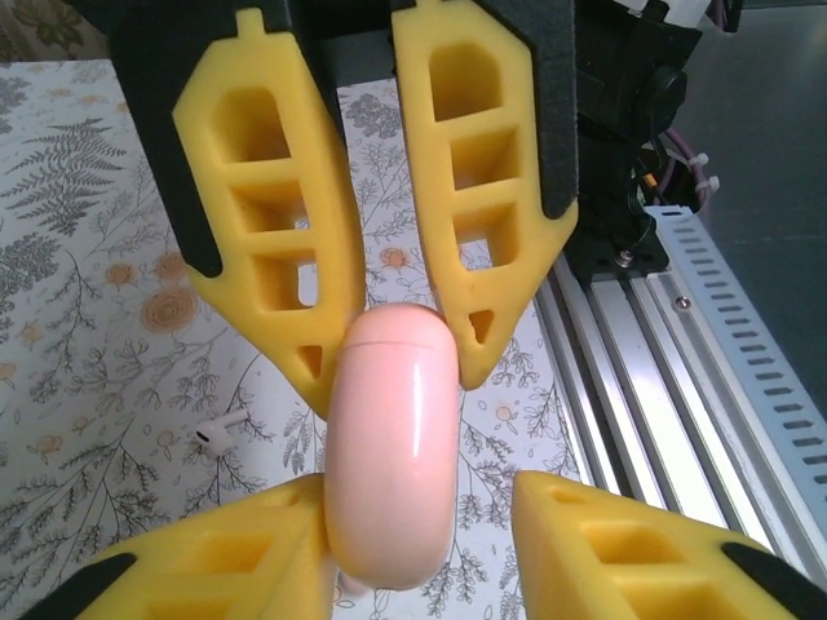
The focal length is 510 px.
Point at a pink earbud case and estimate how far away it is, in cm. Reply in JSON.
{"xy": [392, 452], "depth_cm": 7.0}
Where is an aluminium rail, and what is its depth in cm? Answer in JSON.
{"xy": [646, 388], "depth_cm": 31.9}
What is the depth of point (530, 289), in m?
0.08
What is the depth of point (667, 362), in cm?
33.0
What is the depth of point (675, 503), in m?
0.28
